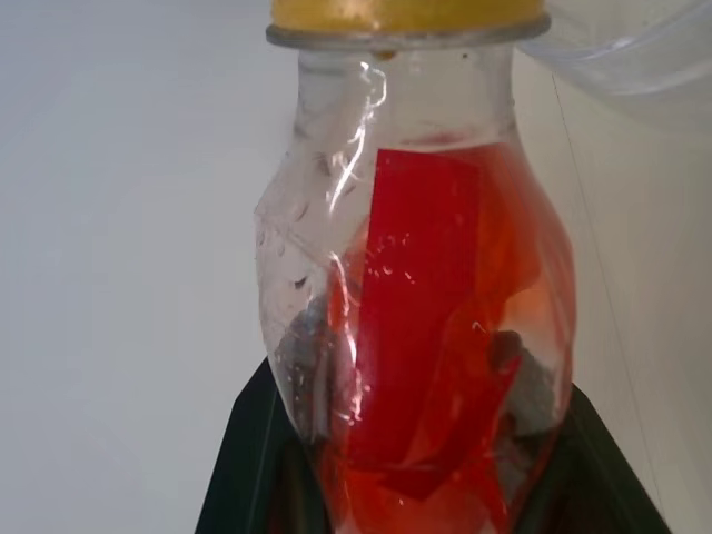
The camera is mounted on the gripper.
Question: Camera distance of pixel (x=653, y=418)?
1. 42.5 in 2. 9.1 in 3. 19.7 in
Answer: 2

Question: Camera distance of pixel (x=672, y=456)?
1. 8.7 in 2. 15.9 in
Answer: 1

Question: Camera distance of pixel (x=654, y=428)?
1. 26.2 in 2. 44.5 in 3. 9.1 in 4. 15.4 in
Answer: 3

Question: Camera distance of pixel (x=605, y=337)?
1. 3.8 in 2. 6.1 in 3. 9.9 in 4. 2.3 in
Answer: 3

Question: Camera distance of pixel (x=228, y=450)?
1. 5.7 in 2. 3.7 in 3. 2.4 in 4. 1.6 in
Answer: 3

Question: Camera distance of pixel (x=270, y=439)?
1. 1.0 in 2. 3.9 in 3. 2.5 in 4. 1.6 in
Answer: 3

